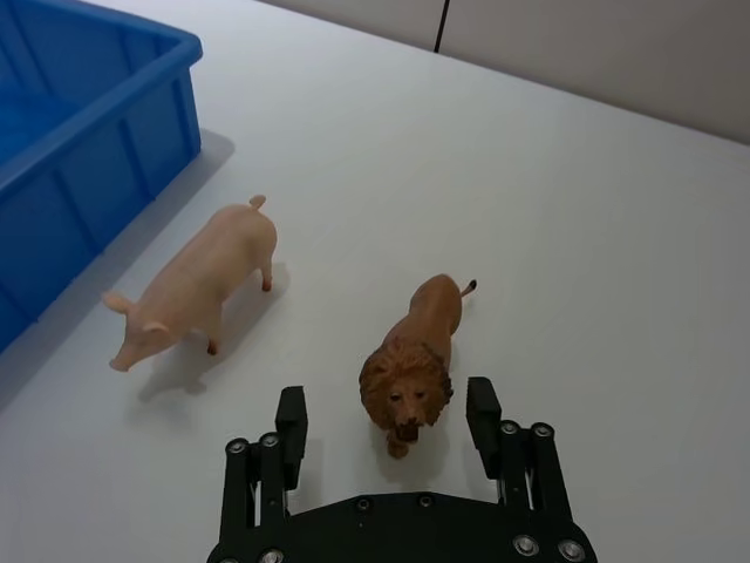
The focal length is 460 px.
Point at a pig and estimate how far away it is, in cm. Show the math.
Pixel: (200, 287)
Edges: (111, 359), (277, 238)
Size in pixels = √((277 − 111)² + (359 − 238)²) = 205 px
True size ≈ 8.6 cm
Distance from the camera = focal length × true size / size in pixels = 460 × 8.6 / 205 = 19.3 cm
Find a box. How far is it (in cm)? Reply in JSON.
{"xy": [118, 99], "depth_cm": 22.0}
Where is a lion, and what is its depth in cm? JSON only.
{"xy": [424, 334], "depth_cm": 17.5}
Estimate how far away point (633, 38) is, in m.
0.399
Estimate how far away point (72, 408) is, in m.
0.192
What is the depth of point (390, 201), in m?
0.307
